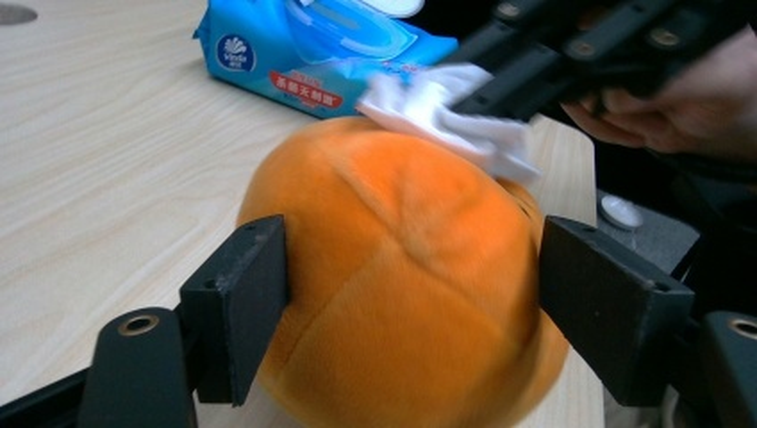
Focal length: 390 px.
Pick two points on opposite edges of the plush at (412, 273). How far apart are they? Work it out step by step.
Actual size: about 6.0 cm
Edge pixels: (290, 287), (537, 259)
Apparent size = sqrt((537 - 290)^2 + (287 - 259)^2) = 249 px
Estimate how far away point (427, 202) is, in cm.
8.5
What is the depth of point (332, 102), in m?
0.297
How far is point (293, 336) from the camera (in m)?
0.090
